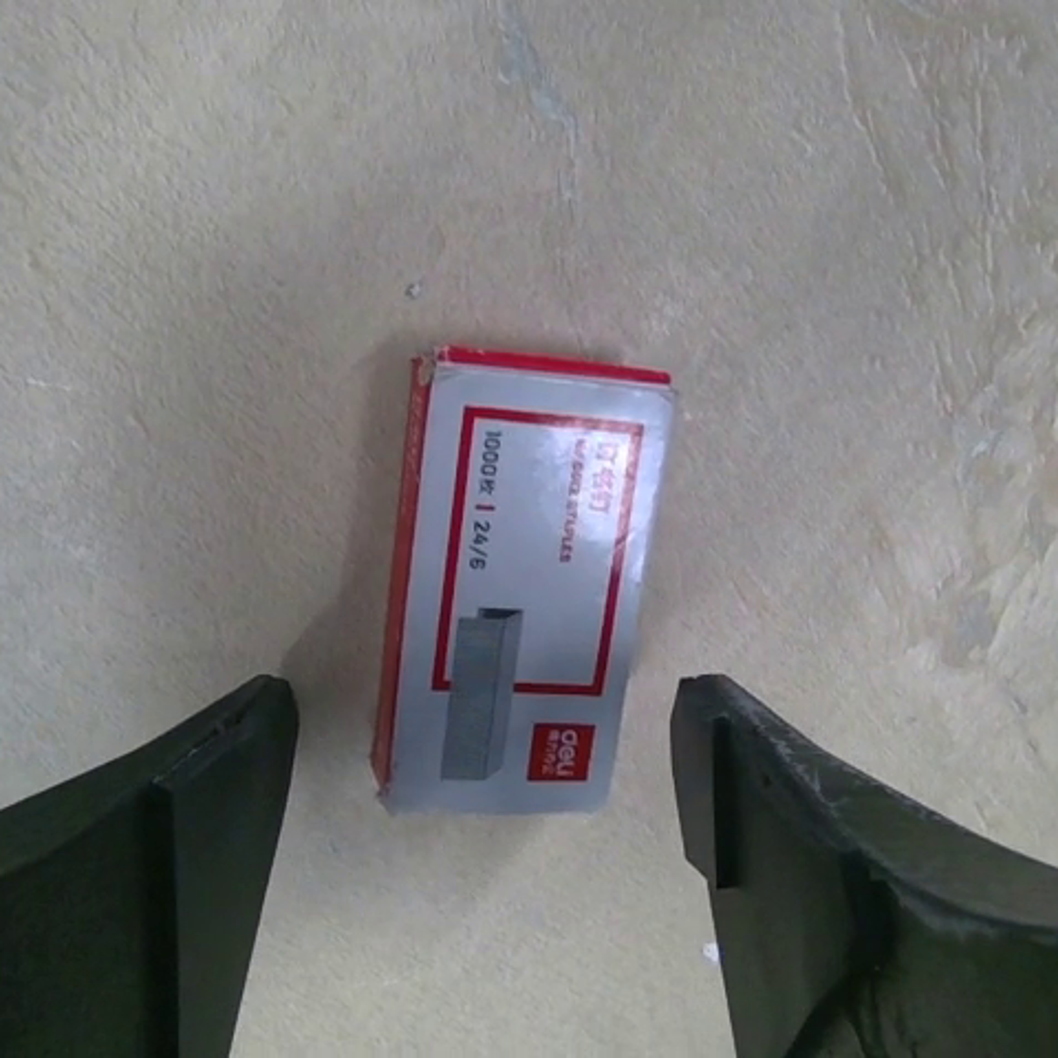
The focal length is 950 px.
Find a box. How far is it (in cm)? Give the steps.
Pixel: (534, 452)
Endpoints: (491, 812), (547, 357)
Size in the image = √((547 − 491)² + (812 − 357)²) = 458 px
Real size ≈ 7.1 cm
Distance from the camera = focal length × real size ÷ size in the image = 950 × 7.1 ÷ 458 = 14.7 cm
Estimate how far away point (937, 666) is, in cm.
18.4
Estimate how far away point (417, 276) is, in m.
0.140
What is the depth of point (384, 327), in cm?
14.1
